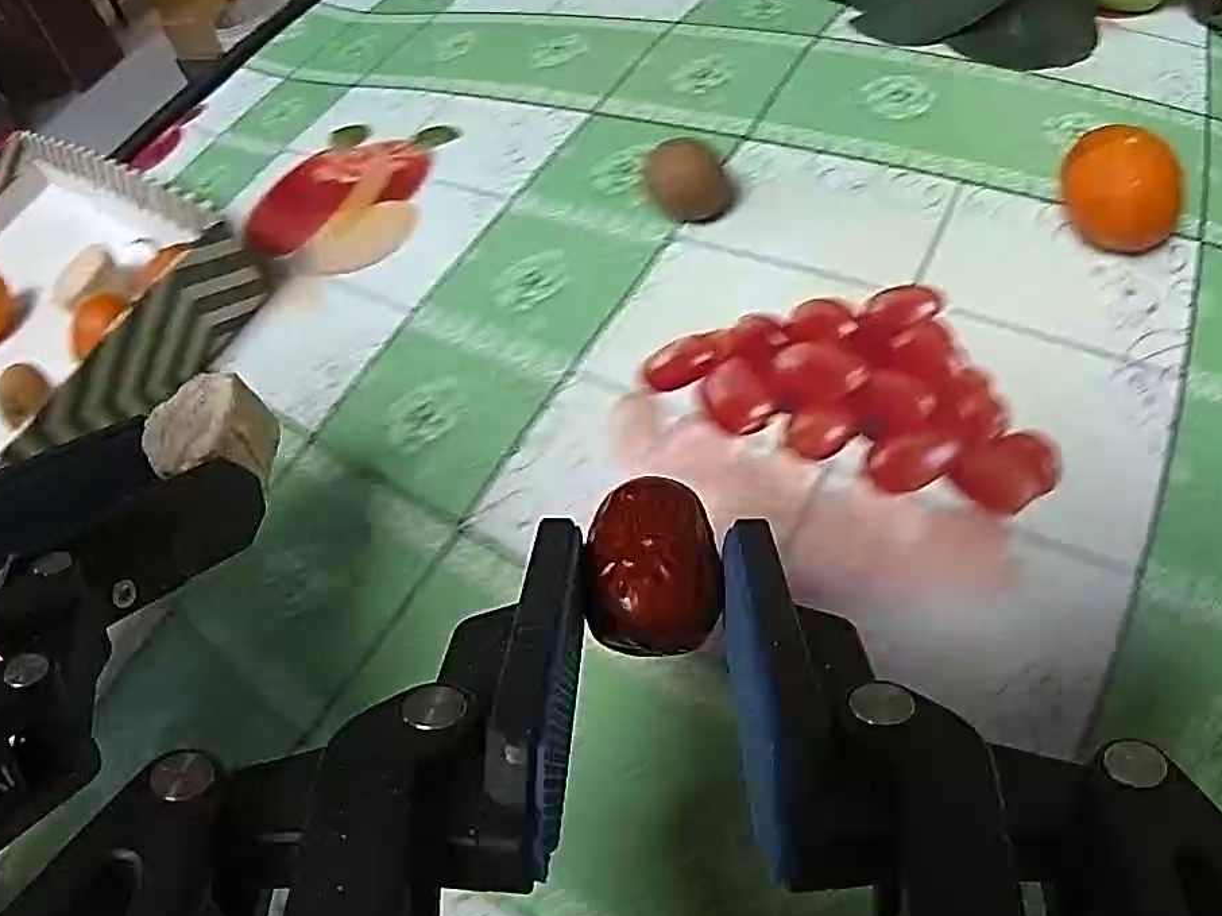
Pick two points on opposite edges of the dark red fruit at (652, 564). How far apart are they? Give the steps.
True size ≈ 2.7 cm
Edges: (650, 476), (656, 654)
Size in pixels = √((656 − 650)² + (654 − 476)²) = 178 px
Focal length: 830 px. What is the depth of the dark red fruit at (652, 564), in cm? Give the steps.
Depth = focal length × true size ÷ size in pixels = 830 × 2.7 ÷ 178 = 12.6 cm
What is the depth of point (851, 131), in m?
0.24
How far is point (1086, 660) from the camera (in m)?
0.13
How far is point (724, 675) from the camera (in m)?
0.15
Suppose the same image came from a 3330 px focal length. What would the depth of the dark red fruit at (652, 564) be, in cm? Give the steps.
Depth = focal length × true size ÷ size in pixels = 3330 × 2.7 ÷ 178 = 50.5 cm
